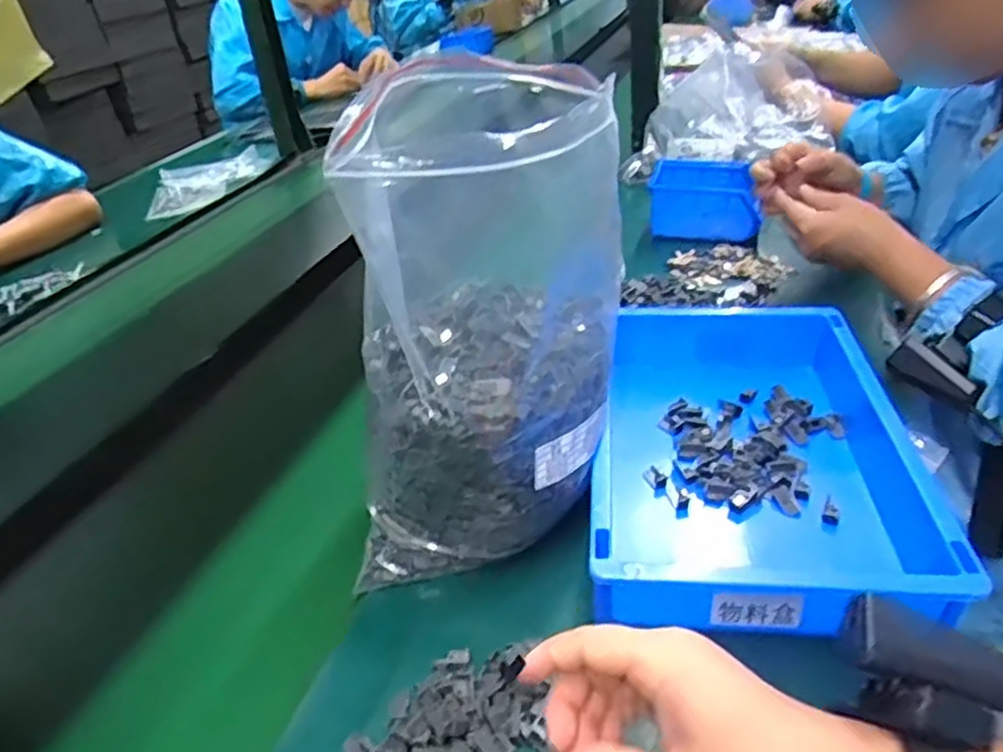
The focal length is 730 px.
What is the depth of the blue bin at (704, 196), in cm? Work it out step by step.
Endpoints: (650, 204), (759, 205)
Actual size ≈ 14.5 cm
Size in the image = √((759 - 650)² + (205 - 204)²) = 109 px
Depth = focal length × actual size / size in the image = 730 × 14.5 / 109 = 97.1 cm
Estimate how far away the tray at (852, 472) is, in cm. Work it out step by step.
Endpoints: (590, 573), (989, 575)
Actual size ≈ 29.6 cm
Size in the image = √((989 - 590)² + (575 - 573)²) = 399 px
Depth = focal length × actual size / size in the image = 730 × 29.6 / 399 = 54.2 cm
